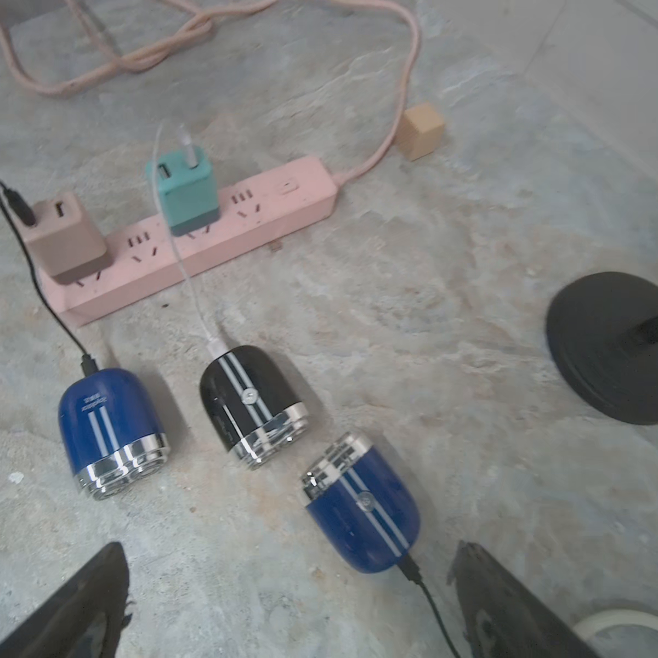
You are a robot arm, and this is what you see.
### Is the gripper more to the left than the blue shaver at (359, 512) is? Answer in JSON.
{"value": true}

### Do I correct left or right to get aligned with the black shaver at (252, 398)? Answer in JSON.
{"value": "left"}

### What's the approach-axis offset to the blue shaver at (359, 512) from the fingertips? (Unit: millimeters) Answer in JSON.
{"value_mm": 90}

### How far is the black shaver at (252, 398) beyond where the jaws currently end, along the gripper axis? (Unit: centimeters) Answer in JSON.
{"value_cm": 13.4}

